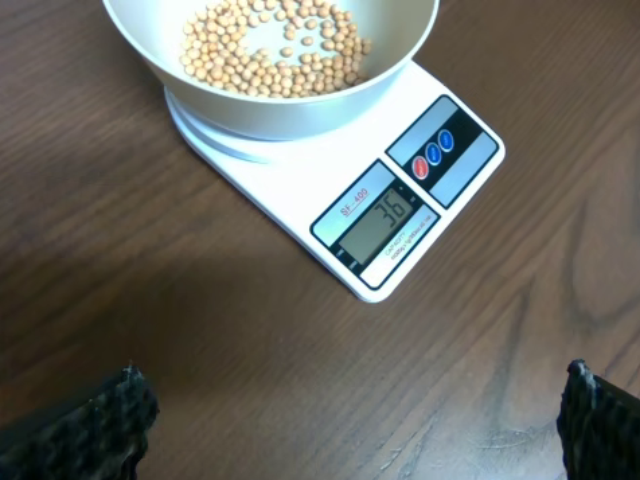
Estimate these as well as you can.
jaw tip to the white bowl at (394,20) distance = 231 millimetres
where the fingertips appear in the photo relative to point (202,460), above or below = above
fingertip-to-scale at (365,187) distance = 191 millimetres
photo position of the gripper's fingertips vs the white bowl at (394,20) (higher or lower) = lower
